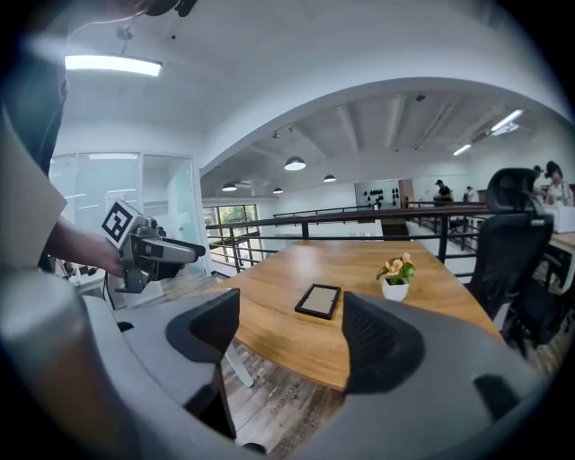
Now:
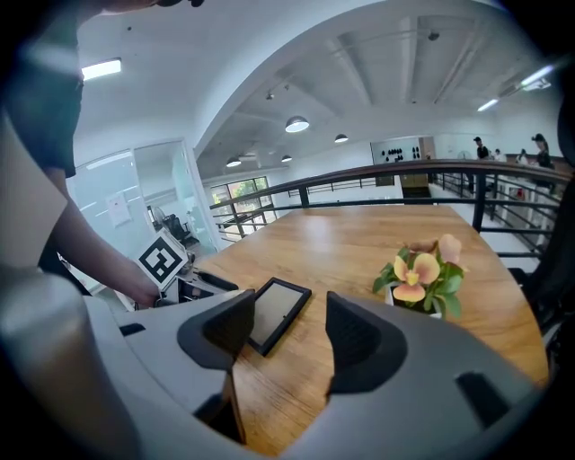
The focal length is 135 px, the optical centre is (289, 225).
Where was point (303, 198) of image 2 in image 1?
[304, 231]
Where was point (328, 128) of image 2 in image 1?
[319, 168]
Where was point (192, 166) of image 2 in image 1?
[196, 185]
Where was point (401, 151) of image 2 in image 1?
[381, 192]
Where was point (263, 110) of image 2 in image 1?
[267, 145]
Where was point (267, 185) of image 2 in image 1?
[255, 213]
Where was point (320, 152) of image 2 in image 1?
[309, 188]
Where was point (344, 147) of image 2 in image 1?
[331, 186]
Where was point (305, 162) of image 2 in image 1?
[294, 195]
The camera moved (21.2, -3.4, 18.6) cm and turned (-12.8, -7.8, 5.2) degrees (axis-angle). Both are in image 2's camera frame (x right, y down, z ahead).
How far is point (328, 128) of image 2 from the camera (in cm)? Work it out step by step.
Match in image 1: (319, 168)
Lens distortion: too large to triangulate
Depth: about 456.8 cm
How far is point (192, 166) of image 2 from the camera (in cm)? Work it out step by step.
Match in image 1: (196, 185)
Lens distortion: too large to triangulate
Depth: about 202.4 cm
